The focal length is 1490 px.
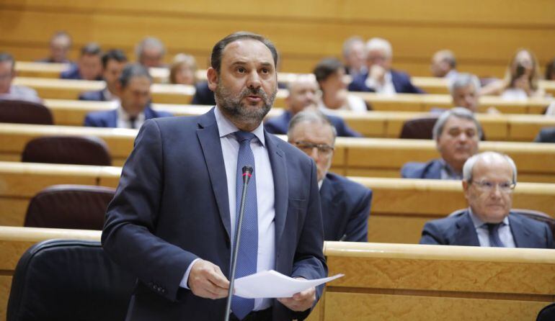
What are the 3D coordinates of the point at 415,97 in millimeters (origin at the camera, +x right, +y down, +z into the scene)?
(1044, -477, 11297)

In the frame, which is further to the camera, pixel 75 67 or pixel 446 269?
pixel 75 67

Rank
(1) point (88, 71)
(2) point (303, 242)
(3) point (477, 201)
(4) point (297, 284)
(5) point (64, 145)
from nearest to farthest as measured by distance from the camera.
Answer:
1. (4) point (297, 284)
2. (2) point (303, 242)
3. (3) point (477, 201)
4. (5) point (64, 145)
5. (1) point (88, 71)

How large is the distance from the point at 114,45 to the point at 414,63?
3.25 m

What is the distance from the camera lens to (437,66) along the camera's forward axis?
14437mm

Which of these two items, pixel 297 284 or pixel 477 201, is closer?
pixel 297 284

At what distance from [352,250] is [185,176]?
108cm

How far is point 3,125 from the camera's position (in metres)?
7.70

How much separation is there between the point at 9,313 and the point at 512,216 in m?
2.46

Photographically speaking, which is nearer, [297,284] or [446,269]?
[297,284]

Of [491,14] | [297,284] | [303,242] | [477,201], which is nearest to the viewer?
[297,284]

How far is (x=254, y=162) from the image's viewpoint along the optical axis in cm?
314

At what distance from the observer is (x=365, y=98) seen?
36.4 feet

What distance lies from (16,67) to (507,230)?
911 cm

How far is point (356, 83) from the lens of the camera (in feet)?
40.1

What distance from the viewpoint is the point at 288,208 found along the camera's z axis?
313cm

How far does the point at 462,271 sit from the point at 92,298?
0.97 metres

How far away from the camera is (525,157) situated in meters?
7.43

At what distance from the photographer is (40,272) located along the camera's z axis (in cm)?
342

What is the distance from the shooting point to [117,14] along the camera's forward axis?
1600cm

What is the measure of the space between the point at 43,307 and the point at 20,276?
0.35 ft

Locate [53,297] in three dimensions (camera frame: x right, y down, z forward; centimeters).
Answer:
(-52, 32, 347)

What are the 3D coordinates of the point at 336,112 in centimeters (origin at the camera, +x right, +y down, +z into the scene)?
(37, -30, 929)
